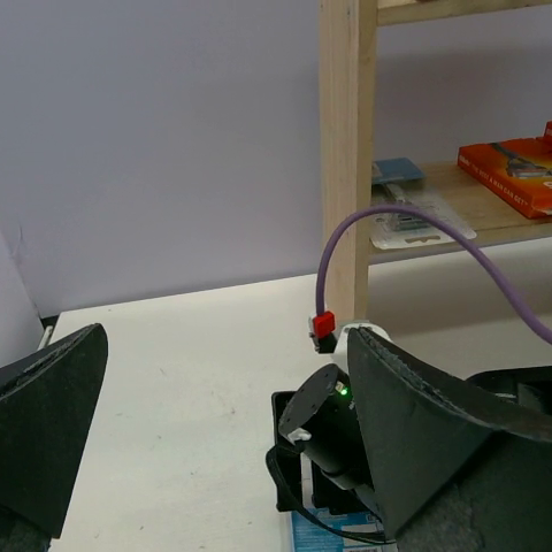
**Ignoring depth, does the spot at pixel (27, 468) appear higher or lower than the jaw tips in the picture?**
Lower.

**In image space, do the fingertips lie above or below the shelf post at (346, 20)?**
Below.

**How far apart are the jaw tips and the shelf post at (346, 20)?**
Around 357 mm.

